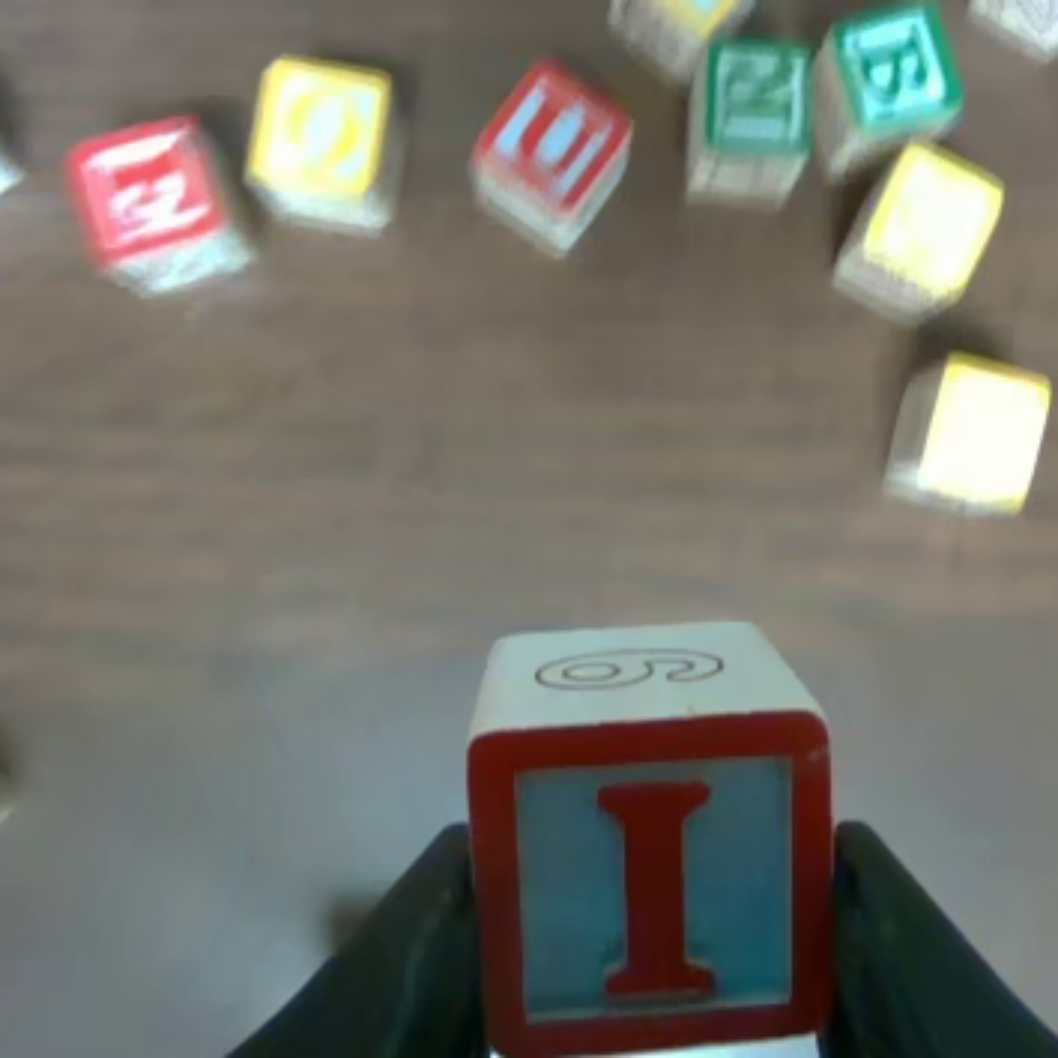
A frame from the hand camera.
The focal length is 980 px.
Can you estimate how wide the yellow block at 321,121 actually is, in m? Somewhere near 0.031 meters.
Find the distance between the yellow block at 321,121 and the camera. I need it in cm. I'd estimate 23.7 centimeters.
